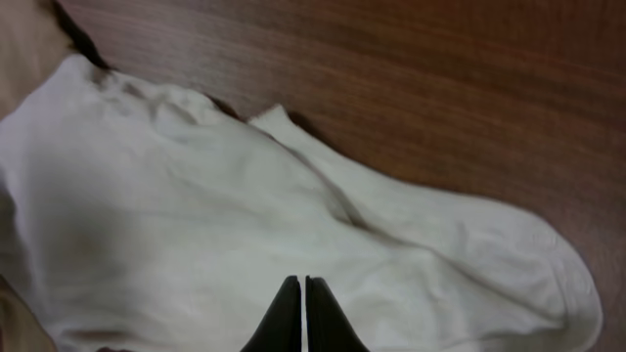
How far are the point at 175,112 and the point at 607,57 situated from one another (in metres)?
0.244

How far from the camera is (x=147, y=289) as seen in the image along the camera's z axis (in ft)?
0.728

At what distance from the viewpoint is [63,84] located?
225mm

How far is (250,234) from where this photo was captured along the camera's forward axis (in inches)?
8.02

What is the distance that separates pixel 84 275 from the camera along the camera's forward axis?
0.231 m

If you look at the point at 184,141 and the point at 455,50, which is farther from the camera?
the point at 184,141

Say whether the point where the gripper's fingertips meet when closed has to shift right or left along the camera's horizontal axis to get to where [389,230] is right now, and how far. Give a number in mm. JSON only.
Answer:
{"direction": "right", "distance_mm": 47}

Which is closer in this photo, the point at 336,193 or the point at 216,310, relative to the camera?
the point at 336,193

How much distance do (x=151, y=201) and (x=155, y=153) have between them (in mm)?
34

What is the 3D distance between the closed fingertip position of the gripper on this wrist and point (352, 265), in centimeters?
10.2

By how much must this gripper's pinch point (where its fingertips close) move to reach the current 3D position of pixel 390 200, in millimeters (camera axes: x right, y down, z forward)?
(47, -20, 89)

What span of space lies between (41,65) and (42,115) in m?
0.036

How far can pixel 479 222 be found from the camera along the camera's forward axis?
0.175 metres

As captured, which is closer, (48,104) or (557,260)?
(557,260)

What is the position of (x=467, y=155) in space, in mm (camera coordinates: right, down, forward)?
(87, -10, 174)

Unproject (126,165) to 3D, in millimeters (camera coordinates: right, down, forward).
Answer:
(-127, -6, 219)

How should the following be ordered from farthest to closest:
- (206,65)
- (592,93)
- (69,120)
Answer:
(69,120) > (206,65) > (592,93)

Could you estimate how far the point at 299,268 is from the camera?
0.198m

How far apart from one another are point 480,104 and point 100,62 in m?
0.245

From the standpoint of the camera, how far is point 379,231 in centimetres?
18.7

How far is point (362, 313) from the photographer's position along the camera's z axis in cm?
19.2

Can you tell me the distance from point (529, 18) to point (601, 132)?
0.227ft

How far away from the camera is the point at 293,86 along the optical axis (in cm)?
19.1

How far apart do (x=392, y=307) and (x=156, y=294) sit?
16.1 cm

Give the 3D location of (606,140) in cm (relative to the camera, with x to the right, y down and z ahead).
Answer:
(15.1, -1.8, 16.0)

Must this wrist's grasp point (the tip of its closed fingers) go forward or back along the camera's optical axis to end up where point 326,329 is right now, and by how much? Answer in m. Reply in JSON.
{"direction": "back", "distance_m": 0.033}

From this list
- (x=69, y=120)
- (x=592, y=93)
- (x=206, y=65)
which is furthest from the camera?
(x=69, y=120)
